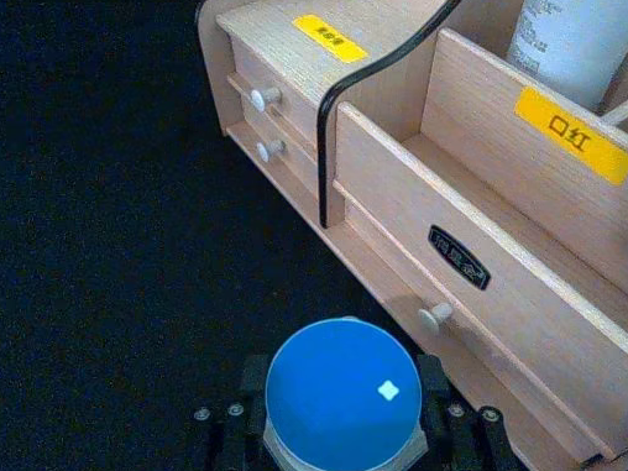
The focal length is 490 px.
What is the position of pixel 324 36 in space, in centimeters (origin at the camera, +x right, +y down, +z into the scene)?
(0.6, -10.4, 24.9)

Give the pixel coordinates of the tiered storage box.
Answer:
(521, 282)

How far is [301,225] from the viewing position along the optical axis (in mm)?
279

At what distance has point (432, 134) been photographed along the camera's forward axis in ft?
0.823

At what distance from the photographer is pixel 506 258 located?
0.531 ft

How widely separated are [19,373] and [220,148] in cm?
16.9

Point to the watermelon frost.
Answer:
[341, 396]

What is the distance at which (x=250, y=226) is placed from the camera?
0.915 ft

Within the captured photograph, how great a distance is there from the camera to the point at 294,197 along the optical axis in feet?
0.939

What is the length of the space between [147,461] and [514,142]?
0.206 metres

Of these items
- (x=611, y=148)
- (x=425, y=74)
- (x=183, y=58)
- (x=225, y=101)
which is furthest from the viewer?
(x=183, y=58)

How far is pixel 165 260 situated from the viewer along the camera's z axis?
266mm

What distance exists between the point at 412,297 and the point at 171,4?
1.164 ft

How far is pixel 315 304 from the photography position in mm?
249

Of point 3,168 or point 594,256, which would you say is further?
point 3,168

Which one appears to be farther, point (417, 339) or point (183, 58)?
point (183, 58)

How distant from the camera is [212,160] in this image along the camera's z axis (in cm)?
31.2

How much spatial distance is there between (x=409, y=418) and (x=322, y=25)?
20.1 centimetres

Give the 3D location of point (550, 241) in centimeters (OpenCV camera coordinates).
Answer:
(10.5, 0.3, 21.4)
